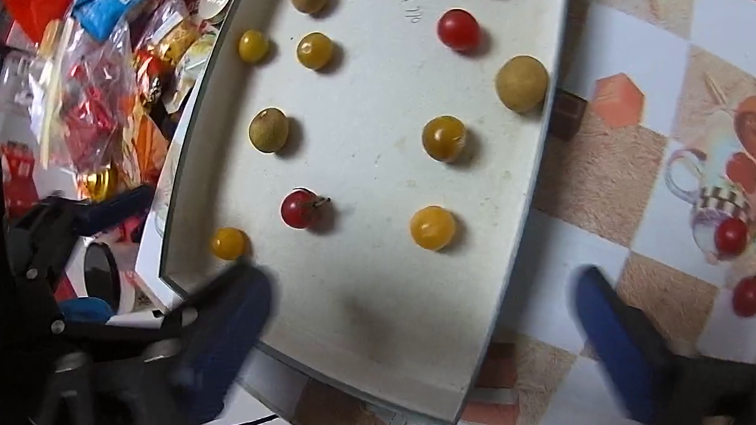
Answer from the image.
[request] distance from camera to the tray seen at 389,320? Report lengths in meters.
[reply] 0.193
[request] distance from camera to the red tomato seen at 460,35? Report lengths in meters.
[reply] 0.188
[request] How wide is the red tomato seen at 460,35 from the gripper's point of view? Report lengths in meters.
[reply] 0.024
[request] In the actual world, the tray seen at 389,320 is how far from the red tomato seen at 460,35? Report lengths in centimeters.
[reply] 15.8
